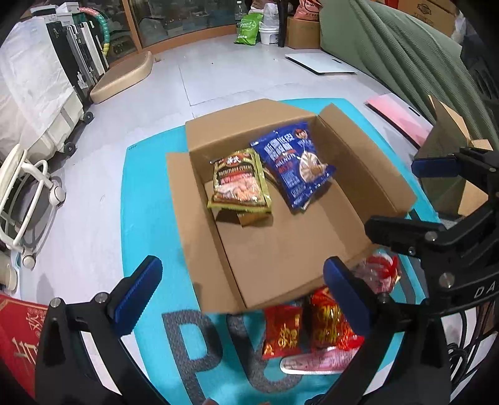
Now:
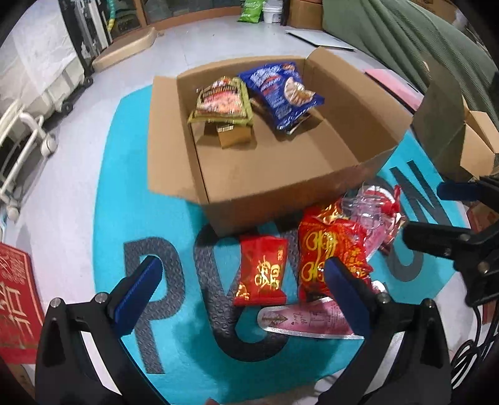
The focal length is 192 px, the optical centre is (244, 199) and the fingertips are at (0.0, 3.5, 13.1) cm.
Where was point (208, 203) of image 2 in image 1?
[246, 308]
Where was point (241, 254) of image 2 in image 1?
[265, 321]
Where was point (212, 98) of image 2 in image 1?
[230, 180]
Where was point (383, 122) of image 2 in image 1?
[389, 197]
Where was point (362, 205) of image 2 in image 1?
[365, 272]
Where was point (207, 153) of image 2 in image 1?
[227, 229]
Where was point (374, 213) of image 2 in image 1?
[374, 278]
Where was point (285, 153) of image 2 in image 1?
[301, 230]
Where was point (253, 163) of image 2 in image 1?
[272, 242]
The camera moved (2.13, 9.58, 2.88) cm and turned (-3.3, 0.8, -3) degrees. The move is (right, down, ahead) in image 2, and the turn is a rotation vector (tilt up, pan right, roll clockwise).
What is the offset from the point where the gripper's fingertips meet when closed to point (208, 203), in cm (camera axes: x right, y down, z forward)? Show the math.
Same point in image 1: (246, 308)
Lens distortion: too large to triangulate
Depth ≈ 13.8 cm
Right of the camera = (x − centre x) × depth ÷ focal length = (208 − 244) × 13.8 ÷ 192 = -2.6 cm
Down from the camera = (y − centre y) × depth ÷ focal length = (203 − 199) × 13.8 ÷ 192 = 0.3 cm
Offset = (right, down, depth) − fingertips = (-2.6, 0.3, 13.8) − (0.0, 3.5, 13.1) = (-2.6, -3.2, 0.7) cm
Between the fingers? no
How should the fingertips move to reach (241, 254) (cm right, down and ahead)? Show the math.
Same point in image 1: (265, 321)
Lens distortion: too large to triangulate
Depth ≈ 20.4 cm
Right of the camera = (x − centre x) × depth ÷ focal length = (241 − 244) × 20.4 ÷ 192 = -0.3 cm
Down from the camera = (y − centre y) × depth ÷ focal length = (254 − 199) × 20.4 ÷ 192 = 5.8 cm
Offset = (right, down, depth) − fingertips = (-0.3, 5.8, 20.4) − (0.0, 3.5, 13.1) = (-0.3, 2.3, 7.3) cm
Between the fingers? no
